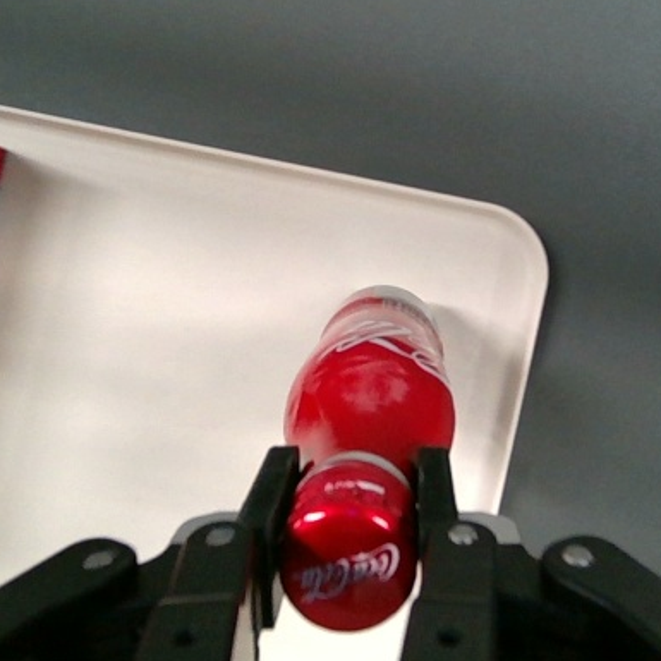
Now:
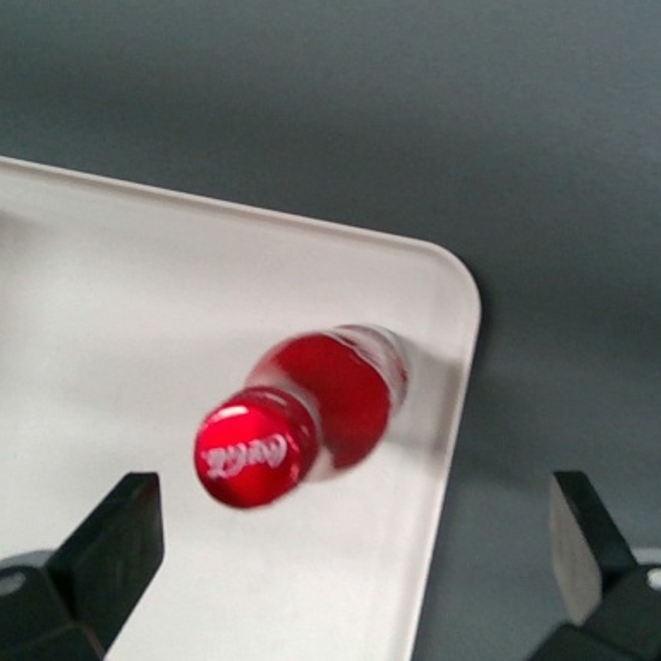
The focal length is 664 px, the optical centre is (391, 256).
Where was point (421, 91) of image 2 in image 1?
[487, 53]
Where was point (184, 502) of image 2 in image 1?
[247, 463]
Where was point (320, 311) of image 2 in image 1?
[384, 275]
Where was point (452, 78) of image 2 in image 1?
[519, 38]
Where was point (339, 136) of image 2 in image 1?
[403, 98]
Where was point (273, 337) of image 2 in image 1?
[337, 300]
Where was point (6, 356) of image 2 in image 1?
[71, 317]
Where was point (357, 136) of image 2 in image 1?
[422, 98]
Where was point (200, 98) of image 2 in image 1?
[262, 61]
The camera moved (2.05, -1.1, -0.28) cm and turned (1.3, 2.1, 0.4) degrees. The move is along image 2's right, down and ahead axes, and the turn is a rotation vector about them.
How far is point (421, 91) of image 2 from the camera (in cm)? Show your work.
Same point in image 1: (487, 53)
Lens distortion: small
Corrected for the turn = (487, 53) rotated by (-1.3, -2.1, -0.4) degrees = (460, 70)
Shift in x = 460 - 421 = 39 px
Pixels from centre = 460 - 391 = 69 px
Depth = (focal length * move right - pixels from centre * move ahead) / shift = (664 * 2.05 - 69 * (-0.28)) / 39 = (1361.2 - (-19.32)) / 39 = 1380.52 / 39 = 35.4 cm
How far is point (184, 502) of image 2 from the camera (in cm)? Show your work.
Same point in image 1: (247, 463)
Lens distortion: small
Corrected for the turn = (247, 463) rotated by (-1.3, -2.1, -0.4) degrees = (222, 483)
Shift in x = 222 - 184 = 38 px
Pixels from centre = 222 - 391 = -169 px
Depth = (focal length * move right - pixels from centre * move ahead) / shift = (664 * 2.05 - (-169) * (-0.28)) / 38 = (1361.2 - 47.32) / 38 = 1313.88 / 38 = 34.6 cm
